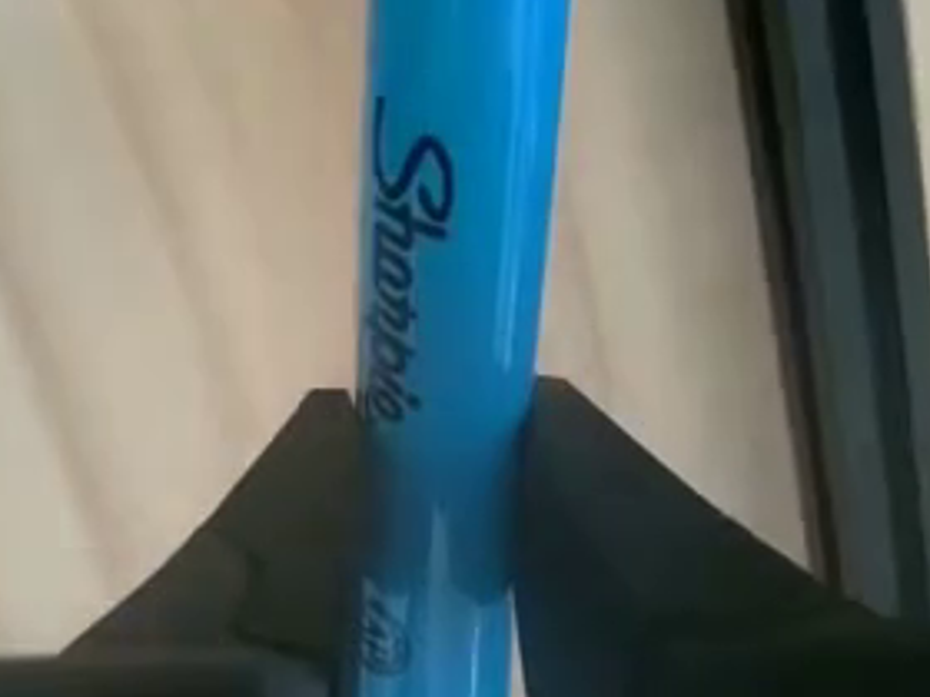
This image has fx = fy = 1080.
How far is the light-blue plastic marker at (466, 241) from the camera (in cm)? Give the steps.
Actual size ≈ 1.5 cm
Edges: (362, 238), (545, 244)
Size in pixels = √((545 - 362)² + (244 - 238)²) = 183 px
Depth = focal length × actual size / size in pixels = 1080 × 1.5 / 183 = 8.9 cm
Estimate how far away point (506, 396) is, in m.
0.09
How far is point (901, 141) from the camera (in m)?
0.18
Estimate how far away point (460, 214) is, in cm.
8.4
